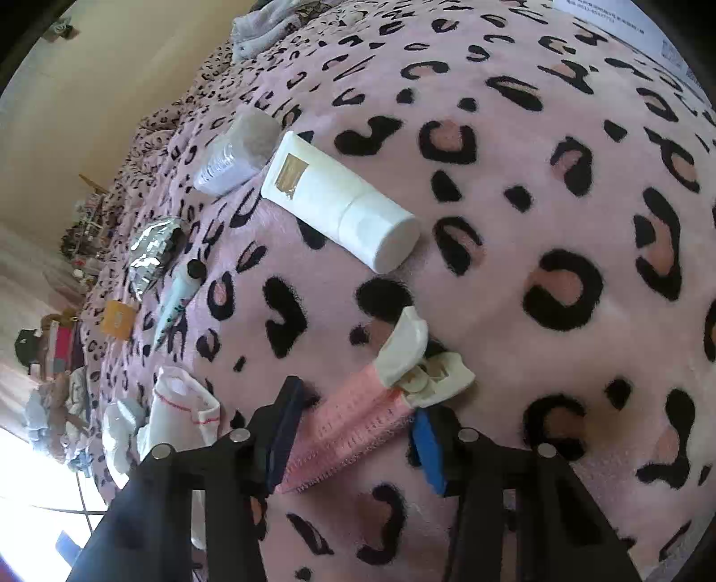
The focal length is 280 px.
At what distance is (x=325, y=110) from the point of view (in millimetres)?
165

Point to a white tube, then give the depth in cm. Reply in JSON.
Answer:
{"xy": [339, 201], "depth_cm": 11.2}

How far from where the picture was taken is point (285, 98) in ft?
0.75

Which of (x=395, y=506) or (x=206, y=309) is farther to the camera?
(x=206, y=309)

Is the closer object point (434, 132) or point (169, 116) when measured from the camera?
point (434, 132)

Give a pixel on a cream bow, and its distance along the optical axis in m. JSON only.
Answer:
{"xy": [415, 358], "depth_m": 0.086}

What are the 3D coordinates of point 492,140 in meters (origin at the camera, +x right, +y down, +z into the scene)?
(0.067, -0.079, 0.100)

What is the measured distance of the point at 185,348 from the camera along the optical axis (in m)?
0.19

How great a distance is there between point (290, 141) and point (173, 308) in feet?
0.54

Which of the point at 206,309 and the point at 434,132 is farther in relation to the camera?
the point at 206,309

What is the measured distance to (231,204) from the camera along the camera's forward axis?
0.644 feet

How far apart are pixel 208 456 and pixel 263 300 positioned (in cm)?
9.6

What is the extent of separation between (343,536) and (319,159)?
0.612ft

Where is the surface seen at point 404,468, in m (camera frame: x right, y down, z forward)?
(0.021, 0.064, 0.095)

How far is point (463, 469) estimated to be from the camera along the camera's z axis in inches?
2.50

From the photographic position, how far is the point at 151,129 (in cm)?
67.2

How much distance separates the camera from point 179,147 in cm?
42.0

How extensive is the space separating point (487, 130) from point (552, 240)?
63mm

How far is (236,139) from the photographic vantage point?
0.17 meters

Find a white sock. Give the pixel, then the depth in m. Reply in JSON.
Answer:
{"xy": [179, 407], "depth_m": 0.134}

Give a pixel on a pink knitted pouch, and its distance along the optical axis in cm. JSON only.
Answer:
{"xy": [348, 425], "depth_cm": 9.9}
